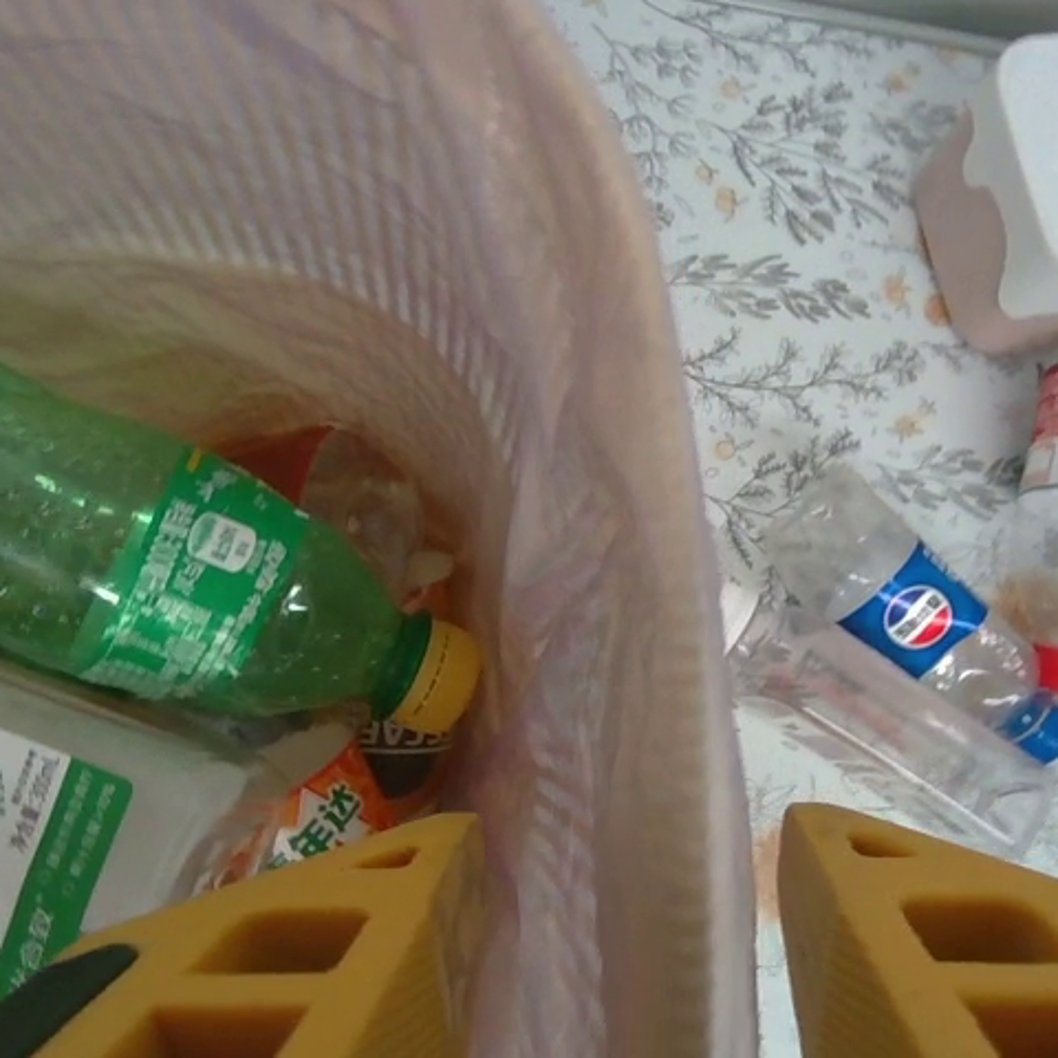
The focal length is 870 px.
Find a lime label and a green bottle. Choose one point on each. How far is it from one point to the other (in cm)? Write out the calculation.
Lime label: at (173, 627), depth ≈ 19.2 cm
Green bottle: at (93, 545), depth ≈ 18.6 cm
Offset across the image ≈ 2.3 cm
Depth offset = 19.2 − 18.6 = 0.6 cm
Distance = √(offset across the image² + depth offset²) = √(2.3² + 0.6²) = 2.4 cm
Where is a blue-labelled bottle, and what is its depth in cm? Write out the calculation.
Position in the image: (849, 560)
Edge pixels: (796, 506), (1050, 760)
Span in pixels = √((1050 − 796)² + (760 − 506)²) = 359 px
Physical span ≈ 15.8 cm
Distance = focal length × physical span ÷ span in pixels = 870 × 15.8 ÷ 359 = 38.3 cm
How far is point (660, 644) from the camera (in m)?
0.09
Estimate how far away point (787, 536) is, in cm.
38.2
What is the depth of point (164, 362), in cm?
22.5
